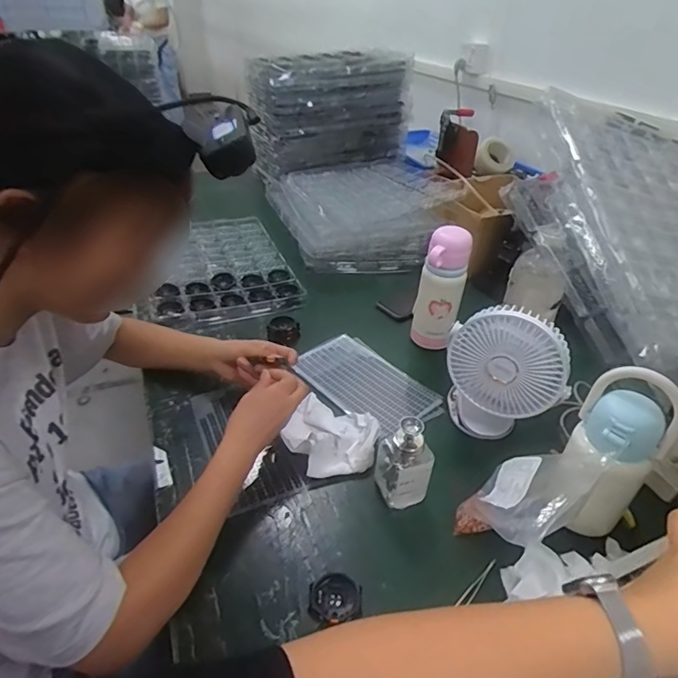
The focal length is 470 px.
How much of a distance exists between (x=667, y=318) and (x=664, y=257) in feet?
0.417

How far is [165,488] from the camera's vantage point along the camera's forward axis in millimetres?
593

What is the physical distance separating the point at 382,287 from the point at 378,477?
0.606 metres

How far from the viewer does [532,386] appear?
2.003 feet

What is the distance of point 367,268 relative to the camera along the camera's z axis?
1.089 metres

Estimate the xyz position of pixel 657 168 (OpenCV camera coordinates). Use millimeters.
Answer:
(519, -277, 769)

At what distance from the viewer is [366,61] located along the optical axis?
133.6 centimetres

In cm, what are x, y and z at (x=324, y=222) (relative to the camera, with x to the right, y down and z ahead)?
(-3.1, -25.0, 101.5)

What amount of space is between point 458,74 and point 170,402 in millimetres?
1480

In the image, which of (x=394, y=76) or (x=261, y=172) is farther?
(x=261, y=172)

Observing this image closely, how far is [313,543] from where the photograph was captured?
21.41 inches

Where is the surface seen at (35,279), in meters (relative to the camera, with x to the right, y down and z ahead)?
(-0.249, -0.049, 0.388)

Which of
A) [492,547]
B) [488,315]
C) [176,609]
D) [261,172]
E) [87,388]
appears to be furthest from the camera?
[87,388]

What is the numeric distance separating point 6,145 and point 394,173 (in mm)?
1079

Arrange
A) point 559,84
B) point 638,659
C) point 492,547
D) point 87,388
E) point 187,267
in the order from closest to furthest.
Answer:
point 638,659
point 492,547
point 187,267
point 559,84
point 87,388

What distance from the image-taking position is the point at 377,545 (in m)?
0.545

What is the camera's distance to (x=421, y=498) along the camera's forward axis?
586mm

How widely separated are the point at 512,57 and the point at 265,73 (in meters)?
0.731

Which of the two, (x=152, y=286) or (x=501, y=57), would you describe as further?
(x=501, y=57)

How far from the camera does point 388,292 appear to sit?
3.731 ft

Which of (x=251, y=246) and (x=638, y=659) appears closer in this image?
(x=638, y=659)

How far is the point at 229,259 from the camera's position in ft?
3.548

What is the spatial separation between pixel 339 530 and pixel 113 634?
24.6cm
